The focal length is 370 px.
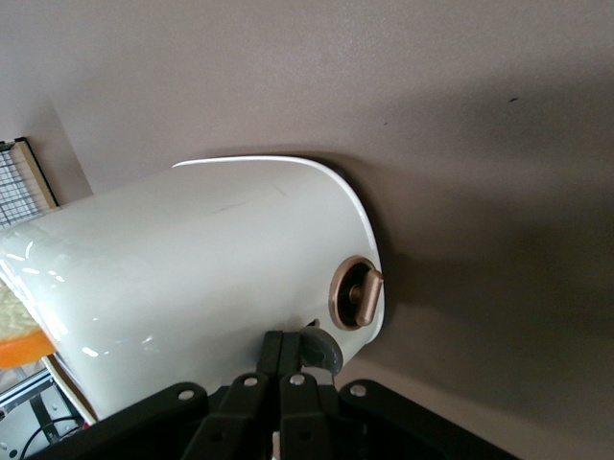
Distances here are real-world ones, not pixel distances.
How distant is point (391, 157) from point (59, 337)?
0.550 feet

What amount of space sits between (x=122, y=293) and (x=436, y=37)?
0.545 ft

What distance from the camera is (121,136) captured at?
41.6 cm

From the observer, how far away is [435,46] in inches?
6.39

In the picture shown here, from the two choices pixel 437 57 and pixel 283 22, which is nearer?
pixel 437 57

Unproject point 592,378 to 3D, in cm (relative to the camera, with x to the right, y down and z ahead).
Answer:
(13.3, 7.0, 17.3)

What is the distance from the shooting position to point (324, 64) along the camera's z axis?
203 mm

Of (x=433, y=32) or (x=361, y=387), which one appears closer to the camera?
(x=361, y=387)

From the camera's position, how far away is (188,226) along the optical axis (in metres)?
0.160

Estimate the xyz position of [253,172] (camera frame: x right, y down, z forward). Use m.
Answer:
(-0.032, -0.033, 0.208)

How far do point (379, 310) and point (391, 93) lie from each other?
121 mm

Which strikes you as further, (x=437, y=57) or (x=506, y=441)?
(x=506, y=441)

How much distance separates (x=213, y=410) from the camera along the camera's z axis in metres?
0.103

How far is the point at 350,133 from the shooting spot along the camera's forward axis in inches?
8.26

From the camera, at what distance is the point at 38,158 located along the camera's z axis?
70.9 cm

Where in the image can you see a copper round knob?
(355,294)

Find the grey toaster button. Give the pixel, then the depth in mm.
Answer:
(325,348), 150 mm

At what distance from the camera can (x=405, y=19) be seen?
0.545ft

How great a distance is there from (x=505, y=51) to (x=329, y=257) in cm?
11.6
